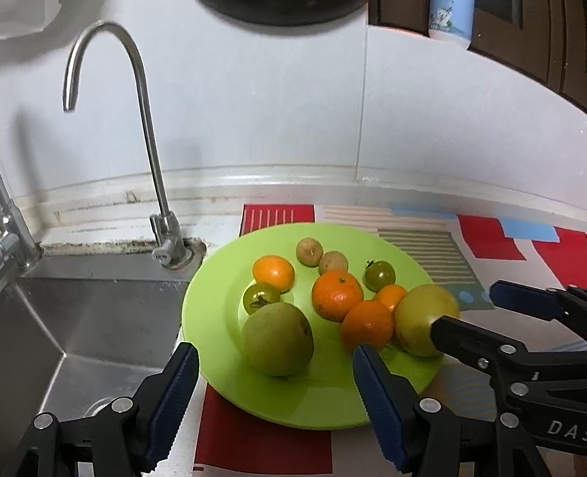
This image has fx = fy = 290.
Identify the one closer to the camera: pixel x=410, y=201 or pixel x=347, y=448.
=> Pixel x=347, y=448, by the look of it.
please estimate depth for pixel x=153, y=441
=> About 59 millimetres.
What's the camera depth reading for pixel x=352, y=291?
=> 216 millimetres.
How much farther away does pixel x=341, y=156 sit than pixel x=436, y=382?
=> 173 millimetres farther.
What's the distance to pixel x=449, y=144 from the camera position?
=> The camera is 341 millimetres from pixel x=449, y=144.
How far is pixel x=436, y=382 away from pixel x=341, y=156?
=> Somewhere around 276 millimetres.
